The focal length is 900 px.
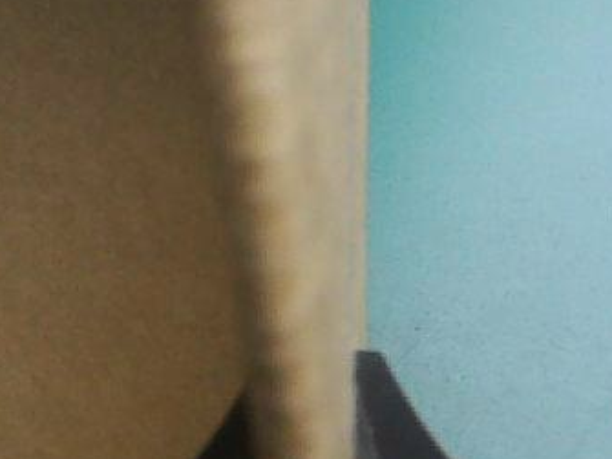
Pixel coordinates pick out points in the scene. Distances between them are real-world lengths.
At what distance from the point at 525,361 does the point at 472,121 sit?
0.135 meters

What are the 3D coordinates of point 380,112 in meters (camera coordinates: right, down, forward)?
(0.042, -0.065, 0.501)

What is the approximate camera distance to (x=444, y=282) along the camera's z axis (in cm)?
45.7

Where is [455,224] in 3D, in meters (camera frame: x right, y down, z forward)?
(0.078, -0.003, 0.469)

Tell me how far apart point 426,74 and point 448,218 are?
9.1 cm

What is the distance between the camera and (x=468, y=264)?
18.08 inches

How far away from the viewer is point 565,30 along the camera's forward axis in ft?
1.674

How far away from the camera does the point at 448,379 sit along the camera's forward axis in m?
0.437

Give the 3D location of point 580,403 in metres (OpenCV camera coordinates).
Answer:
(0.127, 0.080, 0.426)

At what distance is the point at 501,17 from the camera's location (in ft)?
1.699

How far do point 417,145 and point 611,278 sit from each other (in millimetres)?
121

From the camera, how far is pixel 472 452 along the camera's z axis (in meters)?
0.422

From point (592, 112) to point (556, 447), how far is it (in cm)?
18.1

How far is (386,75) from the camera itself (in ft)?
1.673

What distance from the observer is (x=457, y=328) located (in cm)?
44.6

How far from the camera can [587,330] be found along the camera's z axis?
1.442ft

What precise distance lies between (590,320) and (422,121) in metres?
0.138
